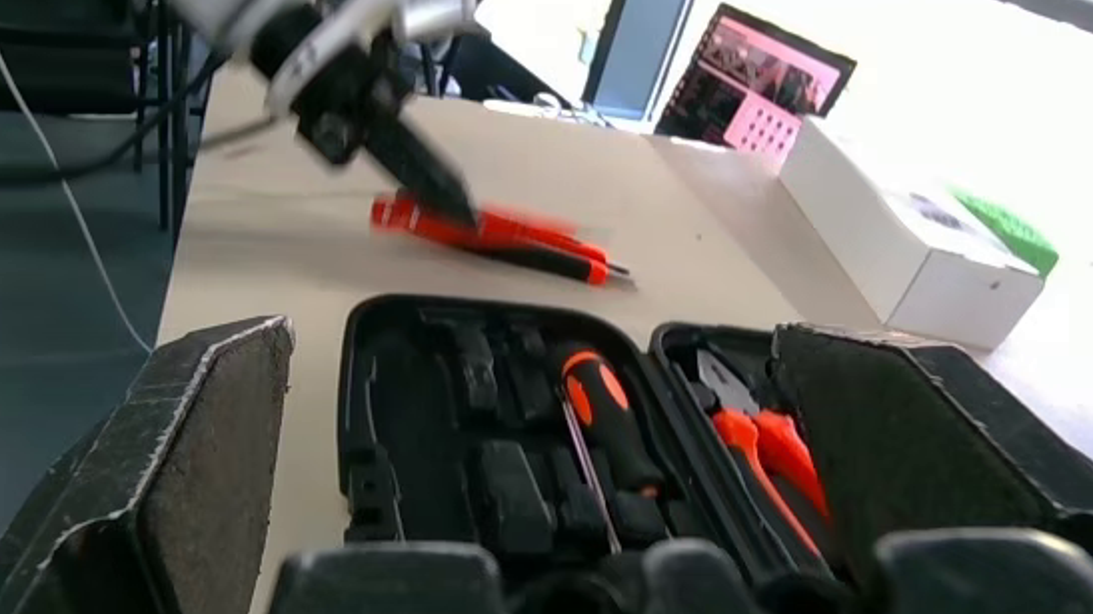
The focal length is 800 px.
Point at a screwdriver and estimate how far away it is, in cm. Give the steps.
Position in the image: (594, 389)
Endpoints: (585, 433), (629, 410)
Apparent size = √((629 − 585)² + (433 − 410)²) = 50 px
Physical size ≈ 2.2 cm
Distance = focal length × physical size / apparent size = 800 × 2.2 / 50 = 35.2 cm
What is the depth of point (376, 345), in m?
0.348
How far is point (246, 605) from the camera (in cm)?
7.8
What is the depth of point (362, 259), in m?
0.427
